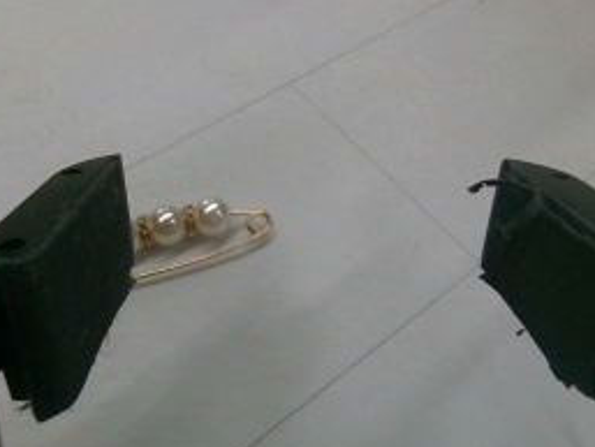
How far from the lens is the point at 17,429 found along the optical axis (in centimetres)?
11.7

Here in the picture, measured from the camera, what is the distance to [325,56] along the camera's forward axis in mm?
195

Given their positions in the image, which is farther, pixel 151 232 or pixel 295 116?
pixel 295 116

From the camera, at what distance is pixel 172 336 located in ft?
0.436

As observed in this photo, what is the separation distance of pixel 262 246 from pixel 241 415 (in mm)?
49

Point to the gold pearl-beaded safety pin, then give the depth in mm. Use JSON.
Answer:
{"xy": [193, 237], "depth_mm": 149}

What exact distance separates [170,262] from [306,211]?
0.044 m

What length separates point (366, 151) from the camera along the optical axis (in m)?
0.171

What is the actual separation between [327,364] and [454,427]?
1.37 inches

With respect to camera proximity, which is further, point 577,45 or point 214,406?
point 577,45

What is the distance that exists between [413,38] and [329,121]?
57mm

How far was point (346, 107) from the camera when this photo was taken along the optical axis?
181 millimetres

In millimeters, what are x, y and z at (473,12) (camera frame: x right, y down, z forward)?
(72, -87, 213)

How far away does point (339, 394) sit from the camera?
0.127m

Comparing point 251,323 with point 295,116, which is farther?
point 295,116

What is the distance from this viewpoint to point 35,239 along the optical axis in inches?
2.89

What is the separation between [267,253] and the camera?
0.148 m

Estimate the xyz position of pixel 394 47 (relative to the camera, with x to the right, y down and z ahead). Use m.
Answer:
(0.038, -0.069, 0.199)
